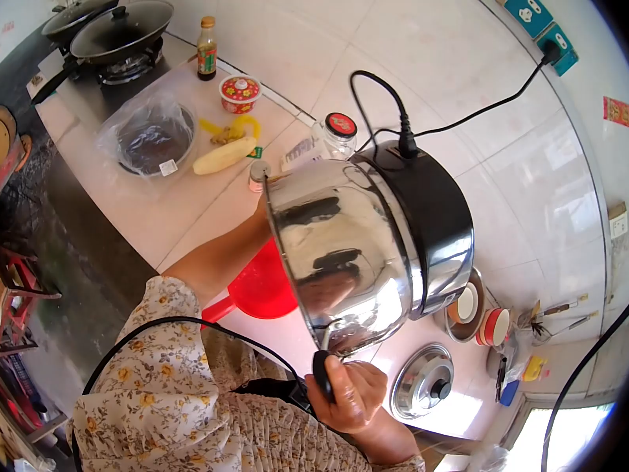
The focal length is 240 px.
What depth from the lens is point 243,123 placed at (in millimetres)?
617

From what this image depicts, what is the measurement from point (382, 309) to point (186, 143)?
50.4 cm

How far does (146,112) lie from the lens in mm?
373

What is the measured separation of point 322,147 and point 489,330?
818mm

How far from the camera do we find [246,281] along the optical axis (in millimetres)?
504

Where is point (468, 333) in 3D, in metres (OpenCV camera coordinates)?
(0.553, 0.349, 0.688)

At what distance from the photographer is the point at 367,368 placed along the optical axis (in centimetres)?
22.6

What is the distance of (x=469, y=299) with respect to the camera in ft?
2.292

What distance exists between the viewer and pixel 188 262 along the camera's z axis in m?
0.297

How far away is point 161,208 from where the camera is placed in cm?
48.6

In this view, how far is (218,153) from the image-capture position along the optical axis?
0.530m

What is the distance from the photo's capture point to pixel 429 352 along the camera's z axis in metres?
0.677

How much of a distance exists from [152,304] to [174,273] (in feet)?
0.195

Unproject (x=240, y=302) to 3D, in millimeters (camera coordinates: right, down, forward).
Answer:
(-147, 138, 466)

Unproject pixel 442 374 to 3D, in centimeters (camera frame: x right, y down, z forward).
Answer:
(43.5, 45.7, 62.6)
